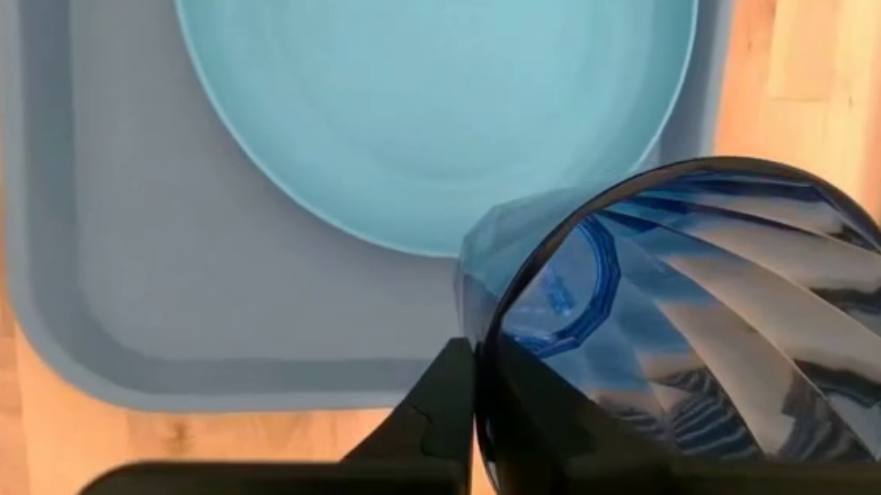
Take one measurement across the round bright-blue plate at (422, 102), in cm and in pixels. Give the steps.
Real size: about 22.3 cm
Edge pixels: (224, 121), (665, 121)
Size in pixels = 665 - 224 = 441 px
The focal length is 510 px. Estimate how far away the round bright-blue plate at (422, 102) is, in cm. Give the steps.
Depth = focal length * real size / size in pixels = 510 * 22.3 / 441 = 25.8 cm
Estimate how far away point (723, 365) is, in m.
0.138
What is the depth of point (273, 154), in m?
0.247
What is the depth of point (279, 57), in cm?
24.6
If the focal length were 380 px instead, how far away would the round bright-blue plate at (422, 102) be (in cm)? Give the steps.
Depth = focal length * real size / size in pixels = 380 * 22.3 / 441 = 19.2 cm
